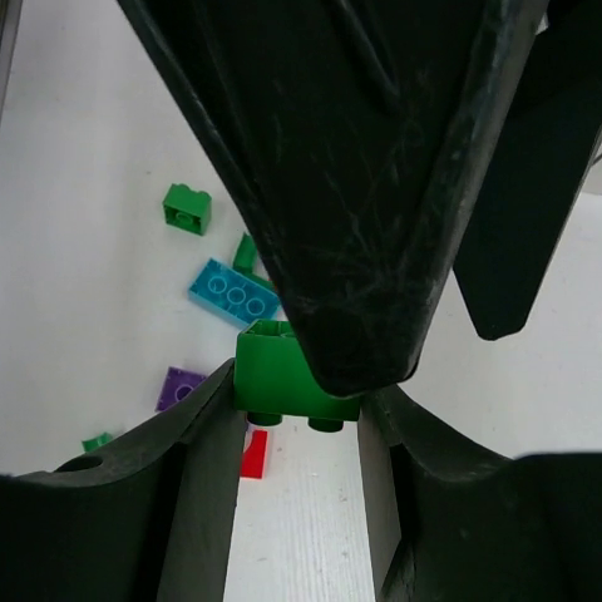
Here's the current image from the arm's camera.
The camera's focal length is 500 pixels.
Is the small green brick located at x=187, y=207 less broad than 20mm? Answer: No.
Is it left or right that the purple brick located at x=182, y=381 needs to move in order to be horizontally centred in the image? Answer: right
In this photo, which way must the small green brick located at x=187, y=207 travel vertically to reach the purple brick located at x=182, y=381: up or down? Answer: down
